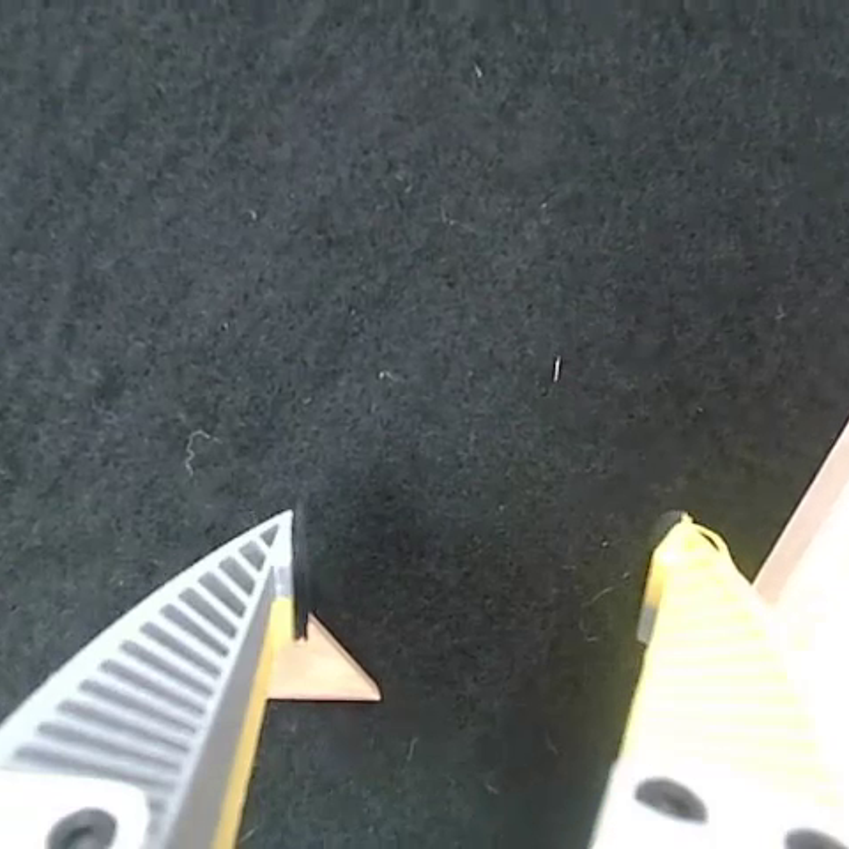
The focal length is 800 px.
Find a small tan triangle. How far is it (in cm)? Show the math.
Position in the image: (321, 673)
Edges: (324, 627), (324, 701)
Apparent size = 701 - 627 = 74 px
Actual size: about 1.4 cm
Distance from the camera = focal length * actual size / apparent size = 800 * 1.4 / 74 = 15.1 cm
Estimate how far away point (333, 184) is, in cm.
14.3
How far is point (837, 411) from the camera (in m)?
0.155
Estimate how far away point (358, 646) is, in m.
0.147
